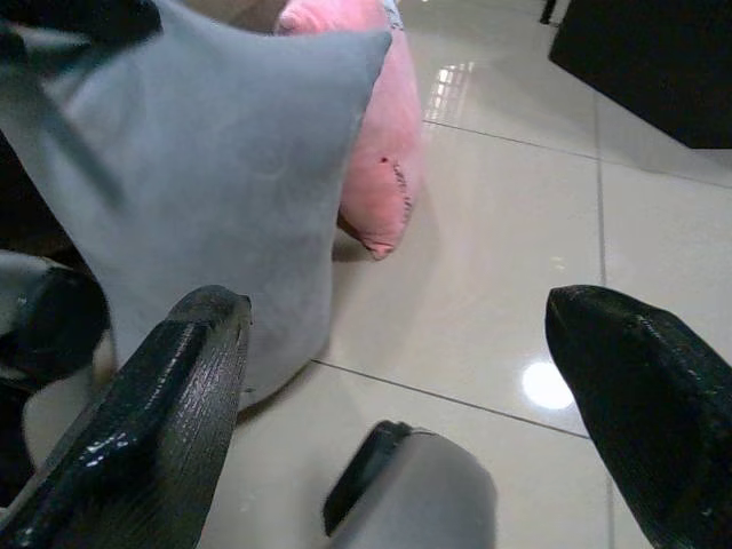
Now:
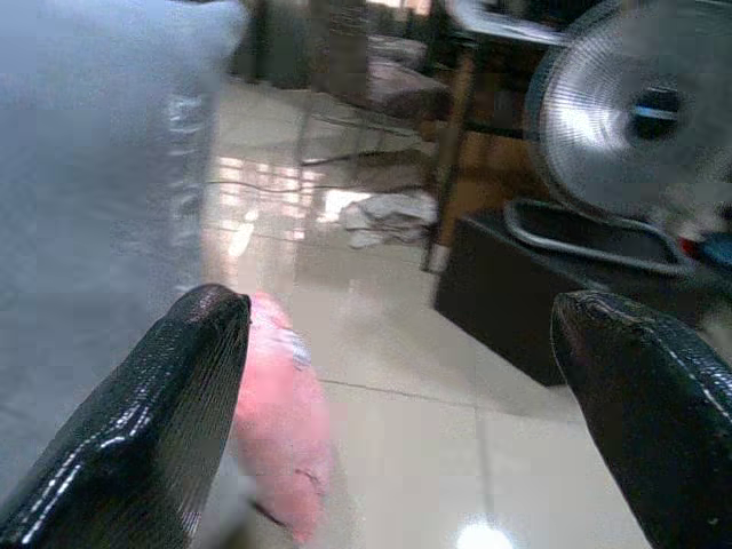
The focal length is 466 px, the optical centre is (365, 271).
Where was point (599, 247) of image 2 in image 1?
out of view
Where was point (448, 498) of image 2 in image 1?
[553, 239]
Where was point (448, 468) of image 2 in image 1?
[556, 212]
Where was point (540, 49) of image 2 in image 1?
out of view
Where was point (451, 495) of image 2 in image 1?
[556, 237]
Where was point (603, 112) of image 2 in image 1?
out of view
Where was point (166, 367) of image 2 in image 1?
on the gripper
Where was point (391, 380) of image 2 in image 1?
[494, 125]
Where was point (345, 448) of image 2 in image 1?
[436, 182]
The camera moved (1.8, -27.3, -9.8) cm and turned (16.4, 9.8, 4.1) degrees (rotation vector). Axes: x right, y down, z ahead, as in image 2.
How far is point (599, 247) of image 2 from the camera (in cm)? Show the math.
Same point in image 1: out of view, so can't triangulate
Estimated depth ≈ 101.8 cm
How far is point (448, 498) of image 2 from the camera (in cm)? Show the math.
Same point in image 1: (553, 239)
Lens distortion: small
Corrected for the turn = (553, 239) rotated by (-16.4, -9.8, -4.1) degrees = (470, 362)
Shift in y = 362 - 498 = -136 px
Pixels from centre = 362 - 271 = 91 px
Depth = (focal length · move down - pixels from centre · move ahead) / shift = (466 · (-27.3) - 91 · (-9.8)) / (-136) = (-12721.8 - (-891.8)) / (-136) = -11830 / (-136) = 87.0 cm
